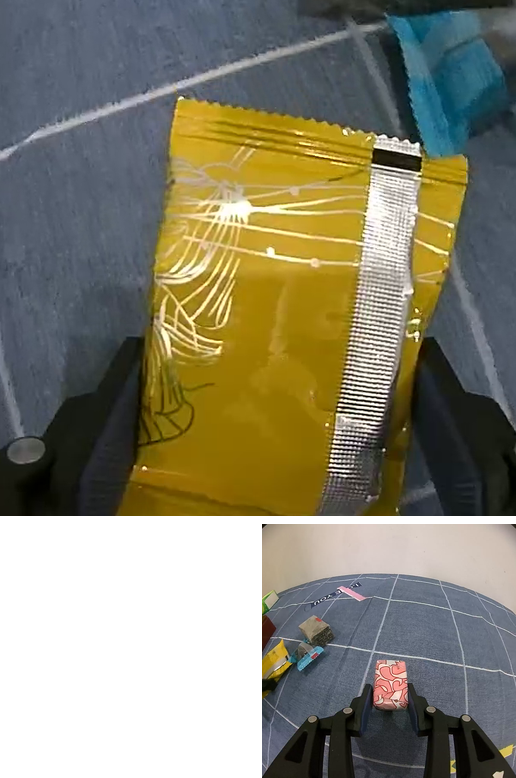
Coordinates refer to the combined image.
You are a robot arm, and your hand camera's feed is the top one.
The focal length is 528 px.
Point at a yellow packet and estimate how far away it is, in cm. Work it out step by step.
Position in the image: (287, 334)
Edge pixels: (147, 310), (416, 357)
Apparent span = √((416 - 147)² + (357 - 310)²) = 273 px
Actual span ≈ 5.6 cm
Depth = focal length × actual span / apparent span = 528 × 5.6 / 273 = 10.8 cm
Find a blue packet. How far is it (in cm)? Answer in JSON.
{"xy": [485, 77], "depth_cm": 11.9}
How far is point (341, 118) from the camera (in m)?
0.141
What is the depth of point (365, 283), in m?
0.107
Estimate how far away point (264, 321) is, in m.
0.102
